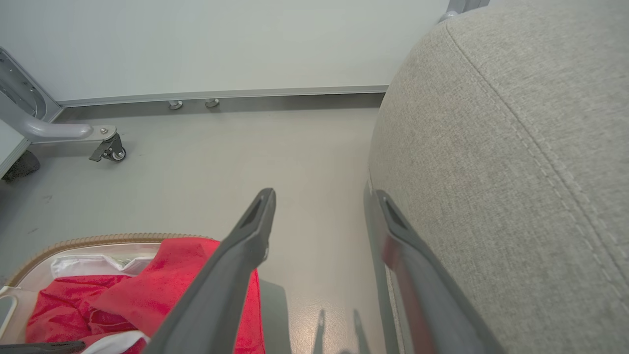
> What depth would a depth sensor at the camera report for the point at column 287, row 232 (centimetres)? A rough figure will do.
Close to 45cm.
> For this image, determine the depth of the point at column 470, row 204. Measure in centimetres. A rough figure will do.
That's 15cm.
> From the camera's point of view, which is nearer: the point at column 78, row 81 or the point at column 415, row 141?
The point at column 415, row 141, I think.
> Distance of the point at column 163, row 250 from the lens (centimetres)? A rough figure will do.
The camera is 29cm from the point at column 163, row 250.
